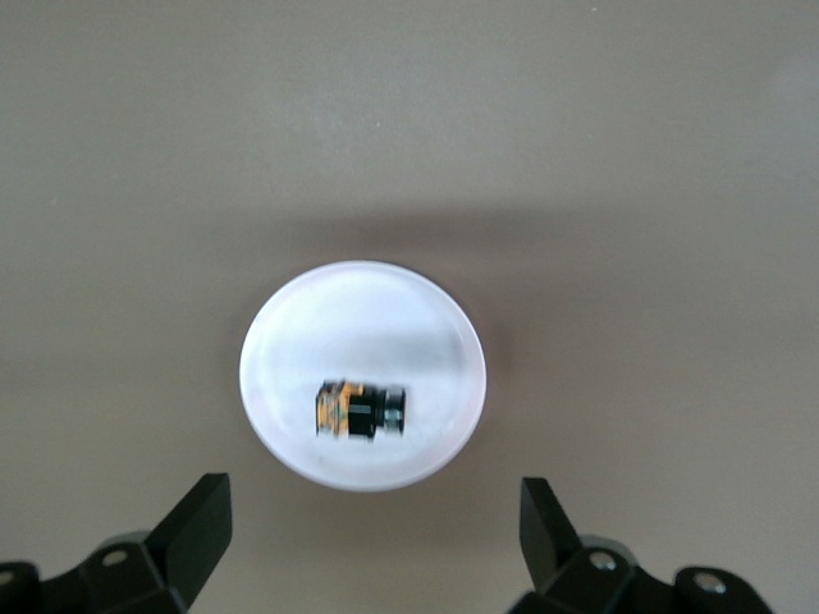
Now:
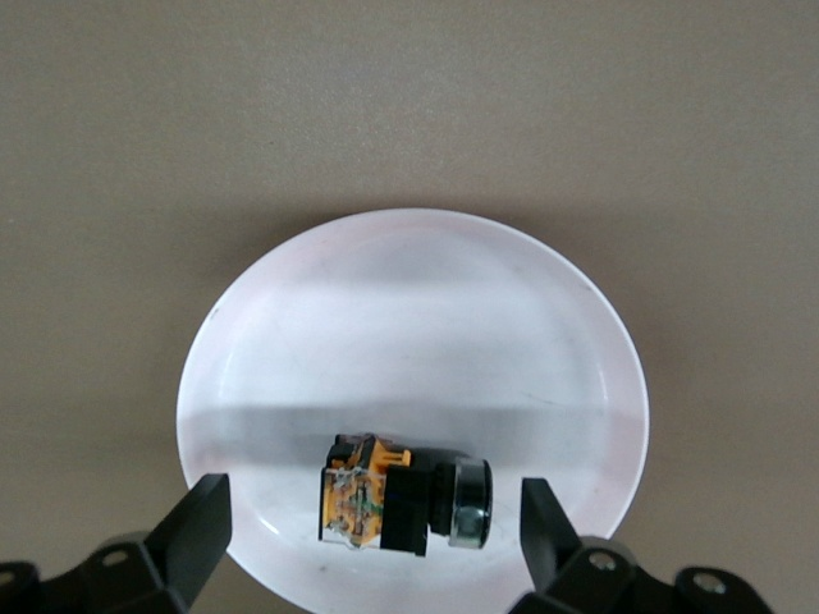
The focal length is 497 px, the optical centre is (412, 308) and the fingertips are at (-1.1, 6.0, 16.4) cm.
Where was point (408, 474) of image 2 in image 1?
[361, 398]
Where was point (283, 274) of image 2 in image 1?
[293, 296]
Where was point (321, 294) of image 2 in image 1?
[312, 307]
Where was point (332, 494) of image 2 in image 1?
[321, 410]
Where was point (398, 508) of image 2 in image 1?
[356, 415]
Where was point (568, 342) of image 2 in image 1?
[447, 329]
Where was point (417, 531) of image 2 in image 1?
[367, 427]
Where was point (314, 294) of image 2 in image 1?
[308, 307]
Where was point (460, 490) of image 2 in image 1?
[388, 404]
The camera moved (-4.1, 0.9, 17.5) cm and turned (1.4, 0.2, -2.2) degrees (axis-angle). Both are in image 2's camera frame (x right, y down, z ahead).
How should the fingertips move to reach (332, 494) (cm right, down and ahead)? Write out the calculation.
Same point in image 1: (321, 410)
Lens distortion: small
Without the rotation = (321, 410) rotated by (-1.4, -0.2, 2.2) degrees = (315, 419)
Parallax in y = 419 - 494 = -75 px
Pixels from centre = 419 - 308 = 111 px
Depth = (focal length · move down - pixels from centre · move ahead) / parallax = (497 · 0.9 - 111 · 17.5) / (-75) = (447.3 - 1942.5) / (-75) = -1495.2 / (-75) = 19.9 cm
Right of the camera = (x - centre x) · depth / focal length = (332 - 412) · 19.9 / 497 = -3.2 cm
Down from the camera = (y - centre y) · depth / focal length = (494 - 308) · 19.9 / 497 = 7.4 cm
From the fingertips = (right, down, depth) - fingertips = (-3.2, 7.4, 19.9) - (-1.1, 6.0, 16.4) = (-2.1, 1.4, 3.5) cm
Would closing now pinch that exact spot? no
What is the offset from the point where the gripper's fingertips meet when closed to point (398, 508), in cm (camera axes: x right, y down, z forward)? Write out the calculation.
Same point in image 1: (356, 415)
Lens distortion: small
Without the rotation = (356, 415) rotated by (-1.4, -0.2, 2.2) degrees = (350, 426)
Parallax in y = 426 - 508 = -82 px
Pixels from centre = 426 - 308 = 118 px
Depth = (focal length · move down - pixels from centre · move ahead) / parallax = (497 · 0.9 - 118 · 17.5) / (-82) = (447.3 - 2065) / (-82) = -1617.7 / (-82) = 19.7 cm
Right of the camera = (x - centre x) · depth / focal length = (398 - 412) · 19.7 / 497 = -0.6 cm
Down from the camera = (y - centre y) · depth / focal length = (508 - 308) · 19.7 / 497 = 7.9 cm
From the fingertips = (right, down, depth) - fingertips = (-0.6, 7.9, 19.7) - (-1.1, 6.0, 16.4) = (0.5, 1.9, 3.3) cm
Would closing now pinch that exact spot? no
